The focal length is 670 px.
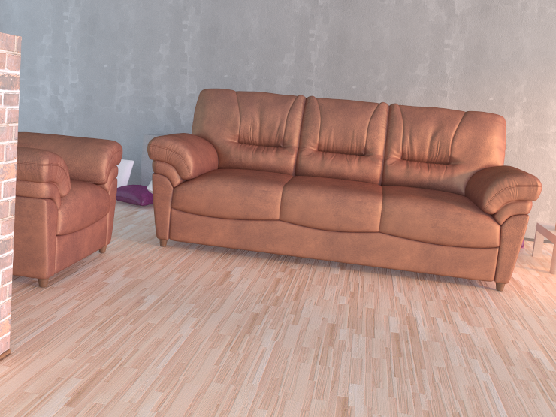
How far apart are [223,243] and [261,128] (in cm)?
96

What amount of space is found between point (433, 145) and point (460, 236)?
2.83ft

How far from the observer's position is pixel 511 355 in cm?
274

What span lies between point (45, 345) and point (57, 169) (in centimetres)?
86

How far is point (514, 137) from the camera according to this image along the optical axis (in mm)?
5226

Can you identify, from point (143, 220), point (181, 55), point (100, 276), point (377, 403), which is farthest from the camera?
point (181, 55)

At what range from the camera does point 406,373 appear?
96.1 inches

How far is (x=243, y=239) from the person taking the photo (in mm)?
3835

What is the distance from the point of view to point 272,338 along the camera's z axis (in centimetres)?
264

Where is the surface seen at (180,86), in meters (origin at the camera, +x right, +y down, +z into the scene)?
(-0.81, -1.02, 5.52)

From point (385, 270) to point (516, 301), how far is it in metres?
0.74

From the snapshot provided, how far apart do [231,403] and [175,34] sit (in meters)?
4.03

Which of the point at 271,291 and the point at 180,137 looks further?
the point at 180,137

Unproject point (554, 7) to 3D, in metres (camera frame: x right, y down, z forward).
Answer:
(2.06, -1.50, 5.04)

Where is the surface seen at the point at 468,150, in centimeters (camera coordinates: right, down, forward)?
(121, -37, 428)

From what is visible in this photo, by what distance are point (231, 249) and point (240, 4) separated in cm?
230

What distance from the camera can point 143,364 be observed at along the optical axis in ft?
7.45

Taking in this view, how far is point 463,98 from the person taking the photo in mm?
5230

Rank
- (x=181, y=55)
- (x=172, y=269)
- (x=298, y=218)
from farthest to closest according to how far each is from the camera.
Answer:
(x=181, y=55), (x=298, y=218), (x=172, y=269)

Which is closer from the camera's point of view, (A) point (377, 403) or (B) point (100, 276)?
(A) point (377, 403)

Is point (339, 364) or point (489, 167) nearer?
point (339, 364)

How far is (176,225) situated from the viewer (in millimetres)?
3877

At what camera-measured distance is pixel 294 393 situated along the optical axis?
85.6 inches
